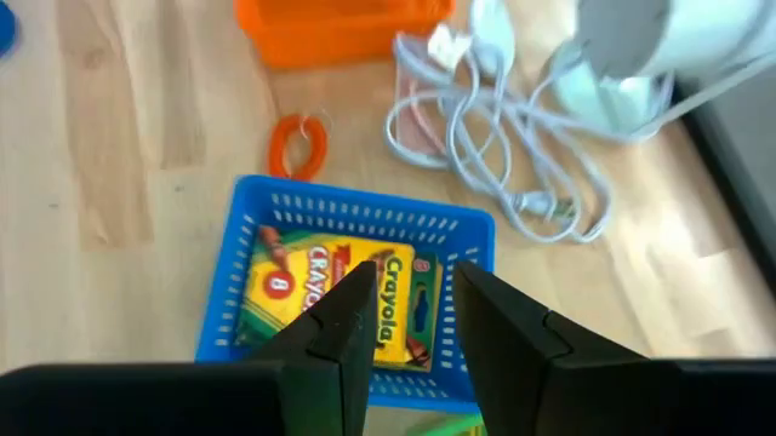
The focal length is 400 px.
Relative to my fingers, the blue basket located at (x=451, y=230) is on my right.
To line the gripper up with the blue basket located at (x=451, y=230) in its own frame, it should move 3 centimetres to the right and 4 centimetres down.
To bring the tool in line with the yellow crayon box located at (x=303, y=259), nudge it left.
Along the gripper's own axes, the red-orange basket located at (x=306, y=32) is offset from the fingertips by 7 centimetres to the left, 8 centimetres up and 20 centimetres forward.
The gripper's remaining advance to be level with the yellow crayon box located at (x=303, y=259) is 12 centimetres.
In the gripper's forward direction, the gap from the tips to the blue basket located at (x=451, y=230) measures 14 centimetres.
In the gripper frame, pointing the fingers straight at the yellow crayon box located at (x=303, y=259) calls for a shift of 6 centimetres to the left and 5 centimetres down.
